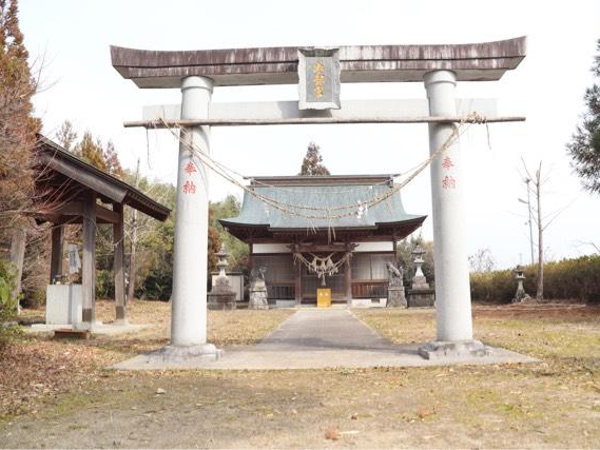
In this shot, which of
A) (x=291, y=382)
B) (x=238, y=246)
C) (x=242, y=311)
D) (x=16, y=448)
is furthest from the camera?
(x=238, y=246)

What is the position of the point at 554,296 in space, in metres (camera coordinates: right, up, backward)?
(12.24, -3.45, -23.03)

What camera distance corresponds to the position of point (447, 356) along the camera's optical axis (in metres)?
6.50

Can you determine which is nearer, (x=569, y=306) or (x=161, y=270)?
(x=569, y=306)

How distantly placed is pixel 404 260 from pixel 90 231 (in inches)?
1169

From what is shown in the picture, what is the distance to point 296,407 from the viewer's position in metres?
4.25

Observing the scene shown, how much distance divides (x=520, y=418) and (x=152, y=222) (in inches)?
1037

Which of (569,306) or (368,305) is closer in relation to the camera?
(569,306)

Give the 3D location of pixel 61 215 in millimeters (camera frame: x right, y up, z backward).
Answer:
(-6409, 256, -13062)

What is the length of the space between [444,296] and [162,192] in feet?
105

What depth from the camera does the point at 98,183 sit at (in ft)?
37.0

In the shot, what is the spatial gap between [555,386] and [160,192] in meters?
32.4

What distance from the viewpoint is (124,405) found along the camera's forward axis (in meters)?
4.51

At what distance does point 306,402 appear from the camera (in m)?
4.42

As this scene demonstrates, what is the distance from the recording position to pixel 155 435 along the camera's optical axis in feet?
11.7

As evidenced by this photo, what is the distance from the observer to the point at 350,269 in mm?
26307

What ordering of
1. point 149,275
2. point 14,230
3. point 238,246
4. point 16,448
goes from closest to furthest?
point 16,448
point 14,230
point 149,275
point 238,246

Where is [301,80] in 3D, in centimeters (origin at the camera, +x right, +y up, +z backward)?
(2, 211, -702)

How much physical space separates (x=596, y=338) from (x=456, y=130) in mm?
4967

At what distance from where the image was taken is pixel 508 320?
13503 mm

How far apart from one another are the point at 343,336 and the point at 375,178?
69.2 feet

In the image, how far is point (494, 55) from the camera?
7014 mm

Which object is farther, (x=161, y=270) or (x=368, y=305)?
(x=161, y=270)
